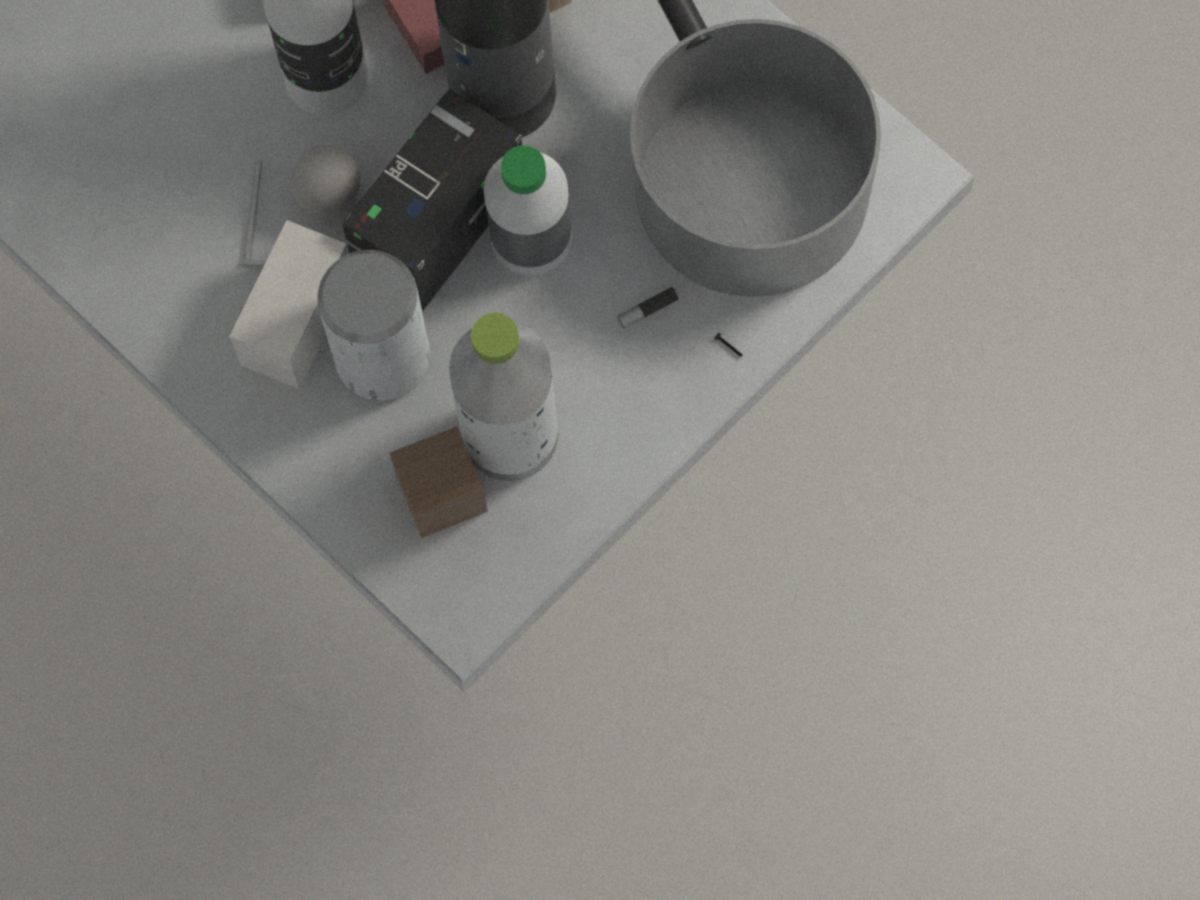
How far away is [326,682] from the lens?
296.3 centimetres

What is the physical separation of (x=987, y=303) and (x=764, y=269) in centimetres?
91.8

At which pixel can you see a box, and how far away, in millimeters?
(433,193), 2186 millimeters

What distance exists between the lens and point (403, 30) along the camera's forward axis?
228.8cm

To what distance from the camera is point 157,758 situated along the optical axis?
9.659ft

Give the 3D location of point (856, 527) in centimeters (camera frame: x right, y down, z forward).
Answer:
(24.0, 7.2, 299.8)

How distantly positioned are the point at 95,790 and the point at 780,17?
1066 mm

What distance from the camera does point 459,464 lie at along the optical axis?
7.058ft

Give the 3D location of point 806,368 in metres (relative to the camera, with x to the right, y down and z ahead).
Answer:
(0.196, -0.077, 3.049)

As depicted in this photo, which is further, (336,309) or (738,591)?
(738,591)

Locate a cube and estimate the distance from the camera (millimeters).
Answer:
[439, 481], 2148 millimeters

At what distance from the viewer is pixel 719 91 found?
2.283 m

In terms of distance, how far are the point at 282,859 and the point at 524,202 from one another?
96.2 cm

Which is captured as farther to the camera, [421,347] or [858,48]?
[858,48]

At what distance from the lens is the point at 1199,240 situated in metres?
3.081

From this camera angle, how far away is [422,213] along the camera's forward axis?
2182 mm

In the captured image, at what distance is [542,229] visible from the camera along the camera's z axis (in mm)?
2172

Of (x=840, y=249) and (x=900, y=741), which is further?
(x=900, y=741)

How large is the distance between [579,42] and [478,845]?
0.897 metres
